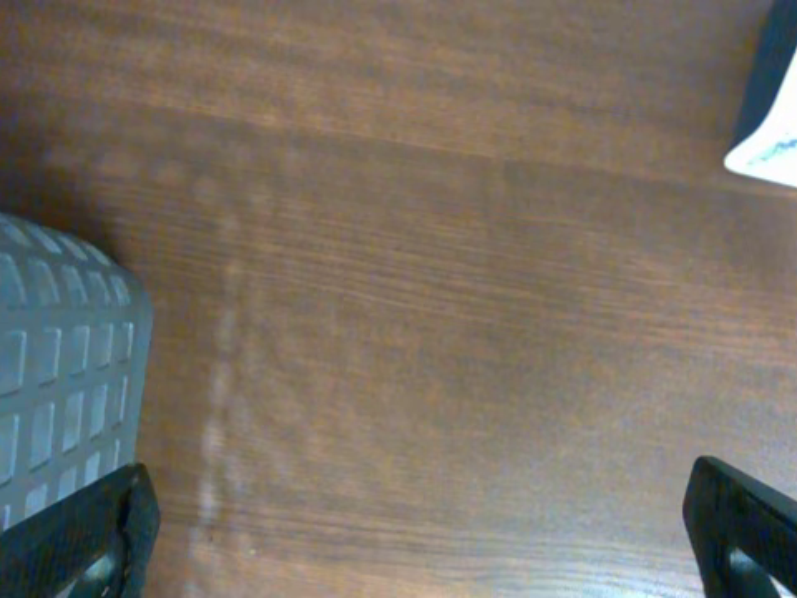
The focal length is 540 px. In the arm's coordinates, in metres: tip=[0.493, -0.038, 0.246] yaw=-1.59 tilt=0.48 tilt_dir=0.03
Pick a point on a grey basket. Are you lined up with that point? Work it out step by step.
Grey basket: at (22, 314)
Spot straight below the gripper: (435, 361)
Offset right in the image ≈ -0.160 m
Offset up in the image ≈ 0.029 m
Image right, in the arm's axes = (cos(yaw), sin(yaw)) = (cos(-1.59), sin(-1.59)) = (-0.019, -1.000)
Image up, in the arm's axes = (-sin(yaw), cos(yaw)) = (1.000, -0.019)
Move = offset right × image right + offset up × image up = -0.160 × (-0.019, -1.000) + 0.029 × (1.000, -0.019) = (0.032, 0.159) m
Target = tip + move = (0.493, -0.038) + (0.032, 0.159) = (0.525, 0.121) m
Length of the move = √(0.032² + 0.159²) = 0.162 m
Lined up (within 0.02 m)? 0.162 ≥ 0.02, so no
